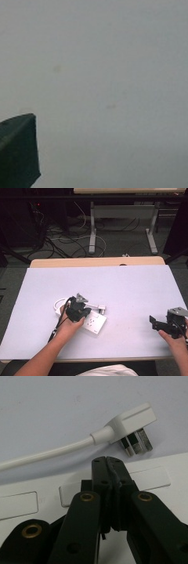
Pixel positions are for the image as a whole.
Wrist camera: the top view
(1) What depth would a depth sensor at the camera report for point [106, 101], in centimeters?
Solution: 18.7
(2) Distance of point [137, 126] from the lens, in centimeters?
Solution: 16.8
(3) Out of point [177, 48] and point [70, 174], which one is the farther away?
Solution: point [177, 48]
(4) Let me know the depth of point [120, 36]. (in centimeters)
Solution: 23.5
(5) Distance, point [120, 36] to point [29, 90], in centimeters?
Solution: 8.9
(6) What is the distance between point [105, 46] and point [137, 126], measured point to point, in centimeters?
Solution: 8.7
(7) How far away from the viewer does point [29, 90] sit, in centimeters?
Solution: 20.6
